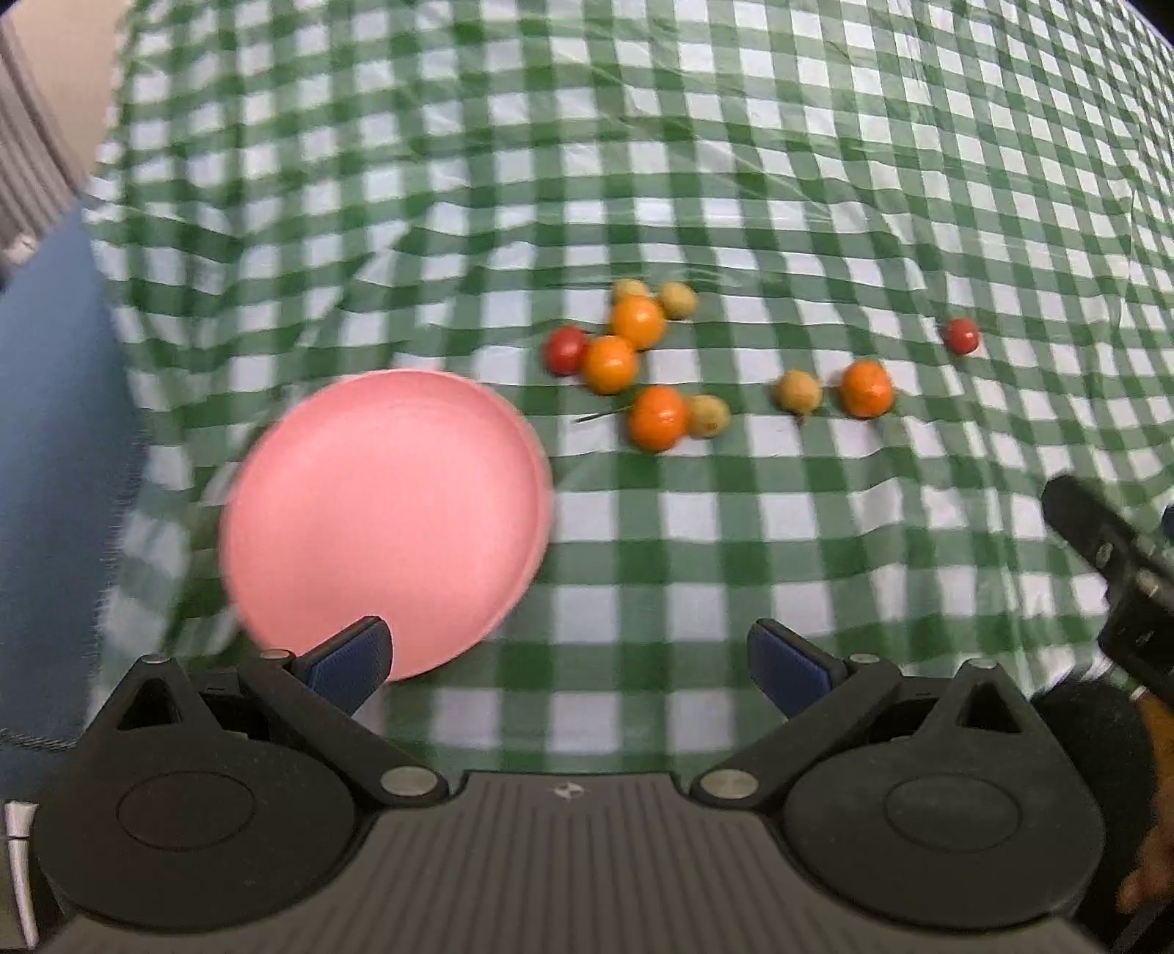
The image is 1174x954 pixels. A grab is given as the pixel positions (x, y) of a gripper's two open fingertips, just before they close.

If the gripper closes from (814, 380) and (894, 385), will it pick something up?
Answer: Yes

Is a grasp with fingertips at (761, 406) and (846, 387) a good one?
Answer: No

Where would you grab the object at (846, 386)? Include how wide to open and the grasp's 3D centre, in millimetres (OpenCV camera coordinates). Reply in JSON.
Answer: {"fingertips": [[828, 372], [894, 420]], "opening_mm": 65, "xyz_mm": [223, -72, 374]}

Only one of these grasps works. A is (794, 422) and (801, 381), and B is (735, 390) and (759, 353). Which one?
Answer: A

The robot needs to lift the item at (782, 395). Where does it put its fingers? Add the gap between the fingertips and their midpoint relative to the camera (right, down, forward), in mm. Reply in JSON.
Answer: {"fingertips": [[756, 398], [834, 408]], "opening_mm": 62, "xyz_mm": [164, -64, 372]}

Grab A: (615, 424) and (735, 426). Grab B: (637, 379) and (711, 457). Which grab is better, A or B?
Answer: A

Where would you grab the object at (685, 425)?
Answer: [[638, 467], [708, 393]]

